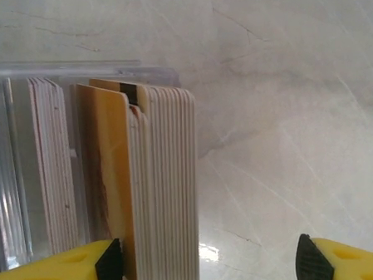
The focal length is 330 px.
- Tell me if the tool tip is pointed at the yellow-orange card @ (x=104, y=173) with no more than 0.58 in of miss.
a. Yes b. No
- b
